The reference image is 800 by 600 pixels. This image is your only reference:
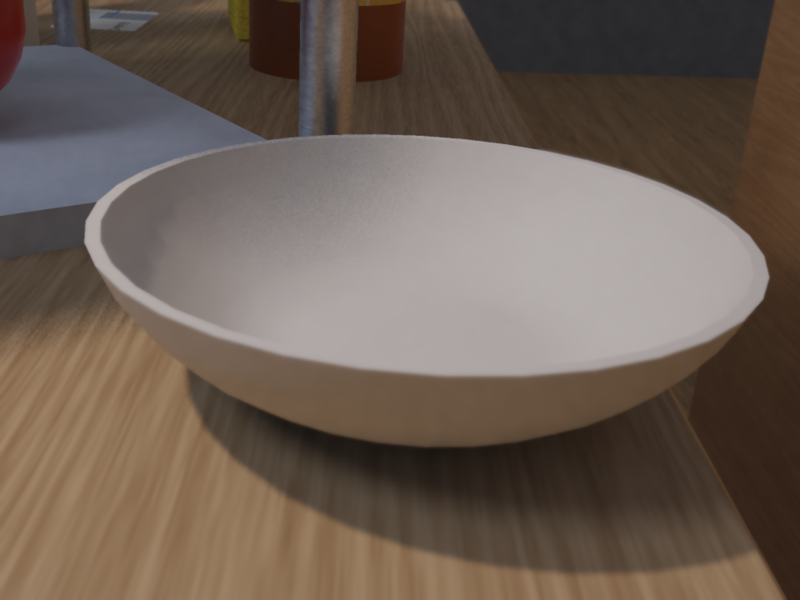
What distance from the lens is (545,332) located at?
24.0 centimetres

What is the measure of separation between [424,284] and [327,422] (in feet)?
0.329

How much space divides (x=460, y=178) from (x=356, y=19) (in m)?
0.067

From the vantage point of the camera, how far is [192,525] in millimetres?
170

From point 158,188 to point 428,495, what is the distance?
0.347ft

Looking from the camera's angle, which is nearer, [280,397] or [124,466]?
[280,397]

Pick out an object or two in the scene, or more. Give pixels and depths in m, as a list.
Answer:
- bowl (424, 282): 0.265 m

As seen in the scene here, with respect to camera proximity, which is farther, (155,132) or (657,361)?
(155,132)

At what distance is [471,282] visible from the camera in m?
0.264

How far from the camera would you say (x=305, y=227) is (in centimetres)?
26.7

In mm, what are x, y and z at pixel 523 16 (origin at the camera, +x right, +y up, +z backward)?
(475, 1090, -3711)

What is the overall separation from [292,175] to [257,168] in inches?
0.43

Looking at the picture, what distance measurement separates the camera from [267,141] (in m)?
0.268

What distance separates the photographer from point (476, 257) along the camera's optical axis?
0.269 m

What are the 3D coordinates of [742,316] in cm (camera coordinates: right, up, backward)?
(6.3, -0.3, -17.7)

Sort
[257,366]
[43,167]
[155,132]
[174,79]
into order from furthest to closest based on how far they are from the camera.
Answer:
[174,79]
[155,132]
[43,167]
[257,366]

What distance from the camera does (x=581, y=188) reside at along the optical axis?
0.266 meters

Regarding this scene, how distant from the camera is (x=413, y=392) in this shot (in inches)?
6.04
